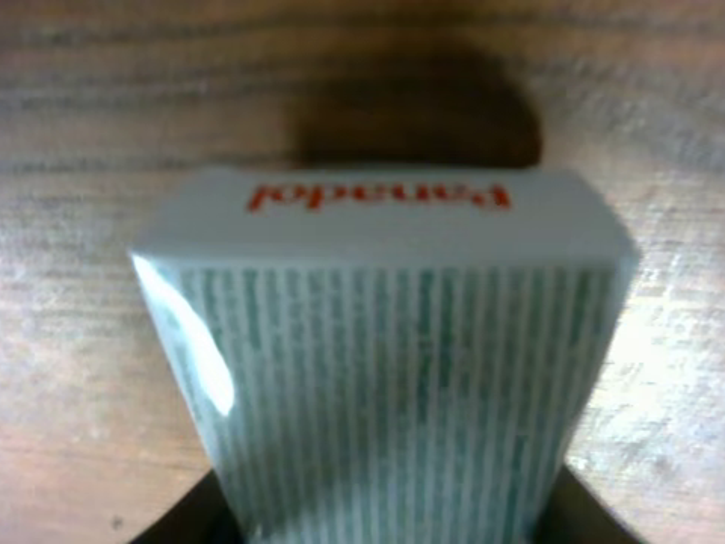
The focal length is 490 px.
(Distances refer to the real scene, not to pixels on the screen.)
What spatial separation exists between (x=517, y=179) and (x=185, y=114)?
0.164 ft

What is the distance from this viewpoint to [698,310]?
0.078 metres

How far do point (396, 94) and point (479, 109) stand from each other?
0.46 inches

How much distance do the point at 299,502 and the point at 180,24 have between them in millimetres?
67

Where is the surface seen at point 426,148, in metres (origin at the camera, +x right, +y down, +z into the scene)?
(0.009, -0.018, 0.072)

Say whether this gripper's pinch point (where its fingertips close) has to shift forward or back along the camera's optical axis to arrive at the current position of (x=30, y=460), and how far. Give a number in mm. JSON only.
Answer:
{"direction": "forward", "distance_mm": 31}

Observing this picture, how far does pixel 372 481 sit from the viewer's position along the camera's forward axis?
62 mm

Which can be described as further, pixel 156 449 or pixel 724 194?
pixel 156 449

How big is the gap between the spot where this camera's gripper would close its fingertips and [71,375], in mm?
67

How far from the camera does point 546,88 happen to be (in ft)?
0.214

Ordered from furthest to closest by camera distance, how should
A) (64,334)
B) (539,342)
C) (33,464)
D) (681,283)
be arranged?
1. (33,464)
2. (64,334)
3. (681,283)
4. (539,342)

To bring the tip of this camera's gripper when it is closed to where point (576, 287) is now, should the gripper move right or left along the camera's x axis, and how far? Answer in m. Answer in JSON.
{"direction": "right", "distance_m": 0.020}

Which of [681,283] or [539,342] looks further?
[681,283]

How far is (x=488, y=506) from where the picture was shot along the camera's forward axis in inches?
2.51

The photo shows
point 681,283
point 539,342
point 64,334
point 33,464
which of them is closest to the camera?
point 539,342

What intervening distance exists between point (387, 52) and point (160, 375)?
0.078m

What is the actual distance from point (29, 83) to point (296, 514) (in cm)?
7.6

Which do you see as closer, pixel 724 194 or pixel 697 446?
pixel 724 194

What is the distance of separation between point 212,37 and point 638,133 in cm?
6.1

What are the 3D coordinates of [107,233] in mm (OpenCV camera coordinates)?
(-45, -7, 87)

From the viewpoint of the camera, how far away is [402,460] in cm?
6.0

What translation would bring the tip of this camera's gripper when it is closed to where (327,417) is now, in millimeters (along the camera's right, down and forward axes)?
(-5, -17, -38)

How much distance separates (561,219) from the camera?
0.052 meters

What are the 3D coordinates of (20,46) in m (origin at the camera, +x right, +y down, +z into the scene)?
(-0.051, -0.034, 0.073)

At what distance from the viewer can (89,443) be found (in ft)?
0.388

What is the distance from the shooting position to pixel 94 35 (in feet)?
0.232

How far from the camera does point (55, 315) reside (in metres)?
0.099
